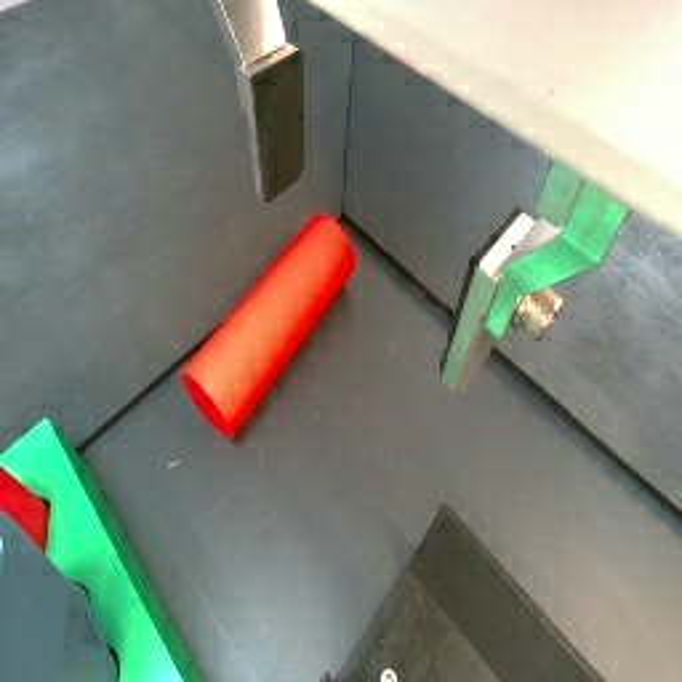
From the viewpoint of this photo, the surface at [358, 366] is 33.9 cm away.
Looking through the camera, the surface at [670, 504] is about 28.7 cm away.
From the surface at [368, 544] to the surface at [358, 366] it is 10.7 cm.
Looking through the camera, the surface at [598, 464] is about 30.0 cm away.
